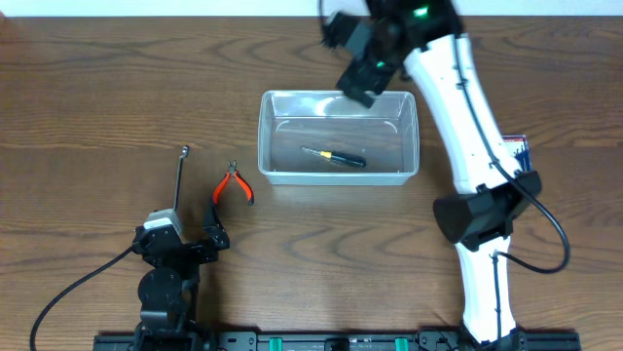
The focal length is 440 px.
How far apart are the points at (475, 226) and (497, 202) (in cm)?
5.8
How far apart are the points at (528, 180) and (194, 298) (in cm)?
48.6
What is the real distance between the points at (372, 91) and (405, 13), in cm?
19.1
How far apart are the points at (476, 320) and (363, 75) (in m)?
0.40
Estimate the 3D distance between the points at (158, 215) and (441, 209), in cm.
47.3
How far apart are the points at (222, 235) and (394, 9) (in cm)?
42.6
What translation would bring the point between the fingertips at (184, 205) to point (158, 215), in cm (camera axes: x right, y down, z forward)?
-4.5, 1.8, -0.2
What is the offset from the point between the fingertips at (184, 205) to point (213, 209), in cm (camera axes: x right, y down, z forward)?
5.3, 0.6, -1.2
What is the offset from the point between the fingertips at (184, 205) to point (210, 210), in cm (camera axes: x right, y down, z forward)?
5.4, 0.5, -3.9
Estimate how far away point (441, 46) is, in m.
0.51
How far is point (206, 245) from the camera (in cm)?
69.6
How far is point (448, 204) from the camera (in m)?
0.55
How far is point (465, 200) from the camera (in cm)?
49.8
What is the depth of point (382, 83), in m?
0.69
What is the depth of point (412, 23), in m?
0.51
